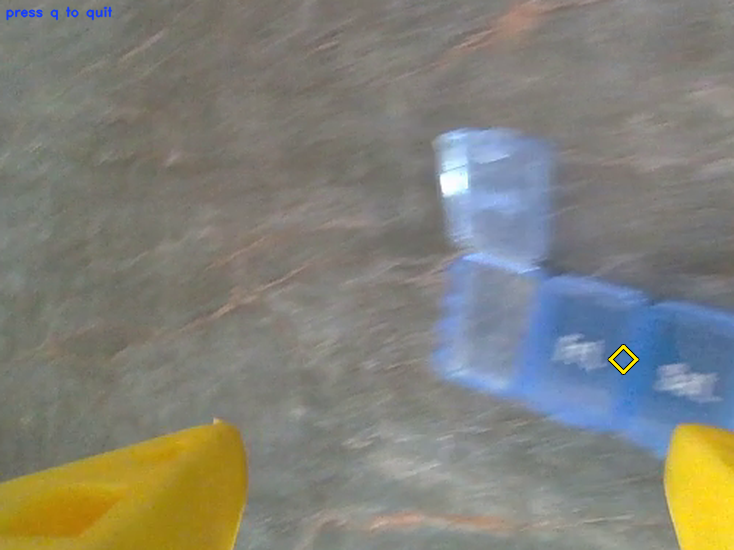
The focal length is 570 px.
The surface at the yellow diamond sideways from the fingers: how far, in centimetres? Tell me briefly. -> From here, 4.5 centimeters to the right.
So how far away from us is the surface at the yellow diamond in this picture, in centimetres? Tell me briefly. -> Depth: 15.2 centimeters.
